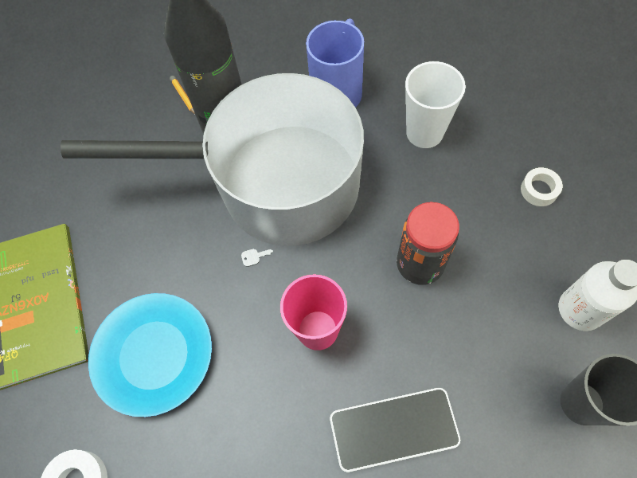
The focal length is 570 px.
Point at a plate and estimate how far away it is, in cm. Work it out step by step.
Position in the image: (150, 354)
Edges: (106, 403), (193, 306)
Apparent size = √((193 − 106)² + (403 − 306)²) = 130 px
Physical size ≈ 15.2 cm
Depth = focal length × physical size / apparent size = 570 × 15.2 / 130 = 66.6 cm
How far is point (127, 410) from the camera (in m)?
0.674
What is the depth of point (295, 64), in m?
0.895
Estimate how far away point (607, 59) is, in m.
0.872
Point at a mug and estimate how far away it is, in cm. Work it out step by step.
Position in the image: (335, 50)
Edges: (308, 63), (362, 63)
Apparent size = 362 − 308 = 54 px
Physical size ≈ 7.4 cm
Depth = focal length × physical size / apparent size = 570 × 7.4 / 54 = 78.1 cm
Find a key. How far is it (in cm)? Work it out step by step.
Position in the image: (253, 256)
Edges: (243, 260), (272, 251)
Apparent size = √((272 − 243)² + (260 − 251)²) = 30 px
Physical size ≈ 4.0 cm
Depth = focal length × physical size / apparent size = 570 × 4.0 / 30 = 76.0 cm
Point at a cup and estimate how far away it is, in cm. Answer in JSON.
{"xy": [605, 393], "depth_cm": 65.7}
